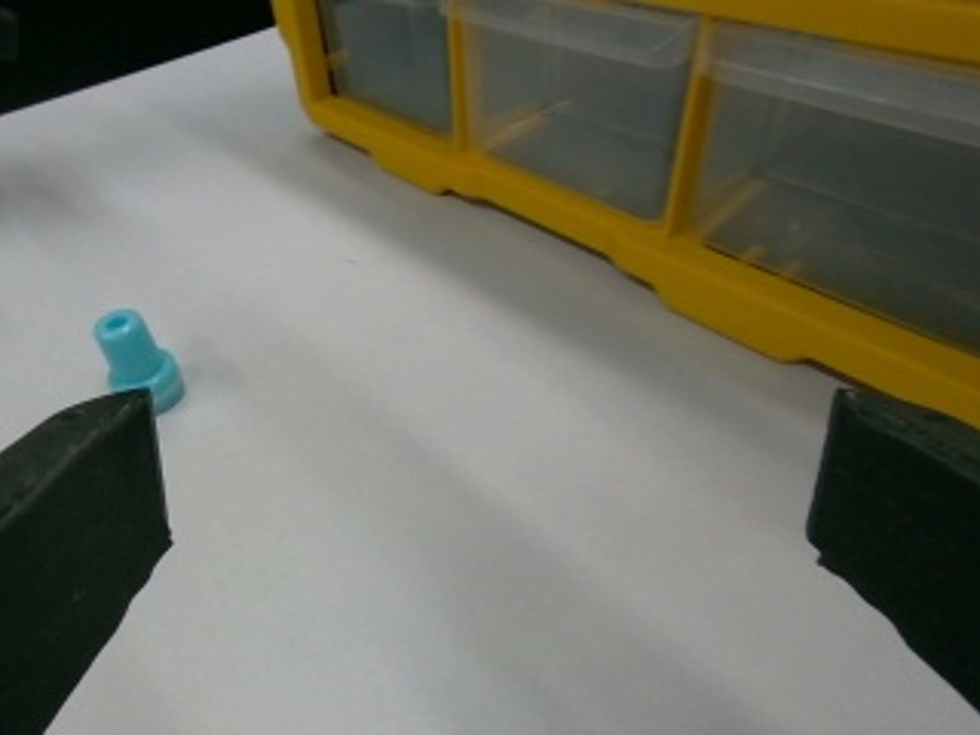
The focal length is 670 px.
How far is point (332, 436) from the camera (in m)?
0.235
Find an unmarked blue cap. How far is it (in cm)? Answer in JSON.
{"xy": [142, 365], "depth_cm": 24.0}
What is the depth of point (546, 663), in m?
0.170
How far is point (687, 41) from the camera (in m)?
0.214
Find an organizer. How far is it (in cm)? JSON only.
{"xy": [800, 154], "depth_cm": 21.2}
